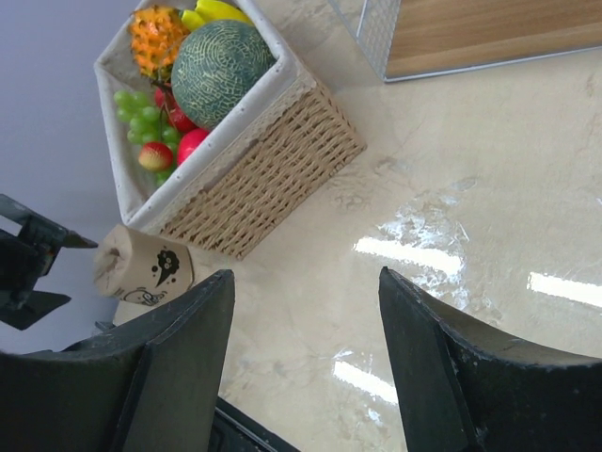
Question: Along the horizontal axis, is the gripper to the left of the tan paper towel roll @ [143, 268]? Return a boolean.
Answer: false

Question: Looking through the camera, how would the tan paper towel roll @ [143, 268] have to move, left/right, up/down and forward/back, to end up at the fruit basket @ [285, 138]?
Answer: 8.2 inches right / 6.0 inches up / 4.7 inches back

